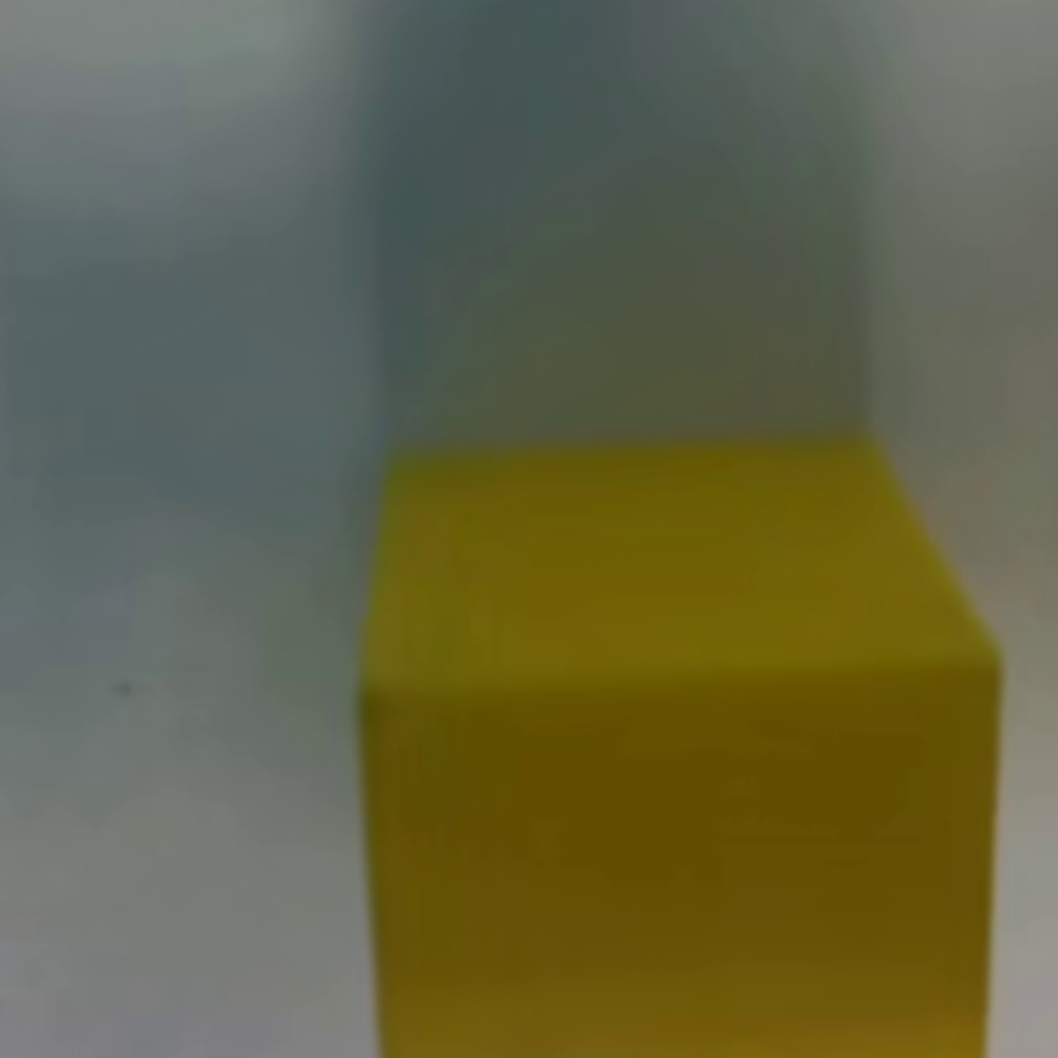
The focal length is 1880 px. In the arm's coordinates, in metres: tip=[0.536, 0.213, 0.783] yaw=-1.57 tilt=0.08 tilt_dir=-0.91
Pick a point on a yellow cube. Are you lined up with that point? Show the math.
Yellow cube: pixel (683, 776)
Going straight down, the gripper lands at: (597, 839)
Offset right in the picture ≈ 0.005 m
Offset up in the picture ≈ 0.009 m
Picture right, in the arm's axes = (cos(yaw), sin(yaw)) = (cos(-1.57), sin(-1.57)) = (0.001, -1.000)
Picture up, in the arm's axes = (-sin(yaw), cos(yaw)) = (1.000, 0.001)
Move = offset right × picture right + offset up × picture up = 0.005 × (0.001, -1.000) + 0.009 × (1.000, 0.001) = (0.009, -0.005) m
Goal = tip + move = (0.536, 0.213) + (0.009, -0.005) = (0.545, 0.208) m
Distance to move = √(0.009² + (-0.005)²) = 0.010 m
Lined up (within 0.02 m)? 0.010 < 0.02, so yes
